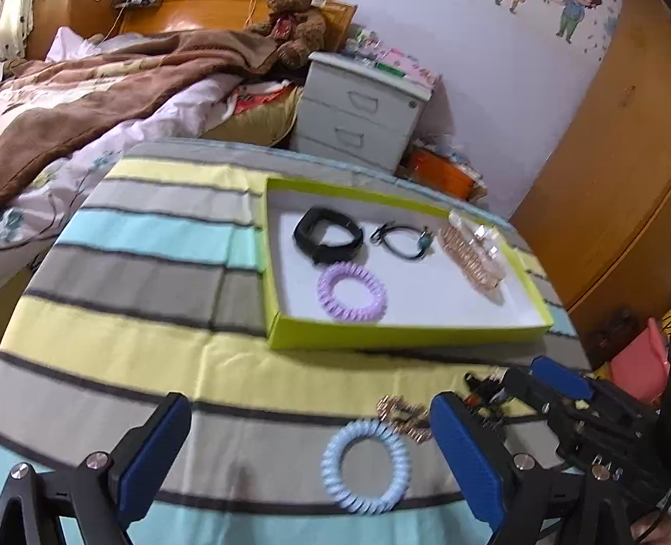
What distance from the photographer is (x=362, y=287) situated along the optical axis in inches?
9.47

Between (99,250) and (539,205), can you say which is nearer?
(99,250)

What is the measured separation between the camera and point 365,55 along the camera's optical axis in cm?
96.4

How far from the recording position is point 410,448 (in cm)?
16.5

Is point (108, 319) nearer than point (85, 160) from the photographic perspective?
Yes

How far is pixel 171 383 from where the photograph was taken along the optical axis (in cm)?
14.6

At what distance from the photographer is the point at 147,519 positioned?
0.301ft

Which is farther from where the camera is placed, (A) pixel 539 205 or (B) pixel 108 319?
(A) pixel 539 205

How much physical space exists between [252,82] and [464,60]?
901 mm

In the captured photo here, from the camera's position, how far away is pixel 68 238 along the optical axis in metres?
0.18

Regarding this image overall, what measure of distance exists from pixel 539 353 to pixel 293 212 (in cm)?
28.8

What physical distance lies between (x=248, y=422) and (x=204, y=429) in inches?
0.96

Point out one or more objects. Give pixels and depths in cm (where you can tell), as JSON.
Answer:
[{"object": "pale blue coil hair tie", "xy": [367, 466]}, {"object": "gold-coloured clip", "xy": [403, 415], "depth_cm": 17.7}]

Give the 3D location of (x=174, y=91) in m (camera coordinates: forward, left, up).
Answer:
(0.562, 0.352, 0.432)

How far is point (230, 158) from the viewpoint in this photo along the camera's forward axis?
327 millimetres

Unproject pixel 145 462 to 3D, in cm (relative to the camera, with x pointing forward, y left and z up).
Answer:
(6.4, 5.3, -5.3)

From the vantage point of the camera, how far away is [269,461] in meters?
0.14

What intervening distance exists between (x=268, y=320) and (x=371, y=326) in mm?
63
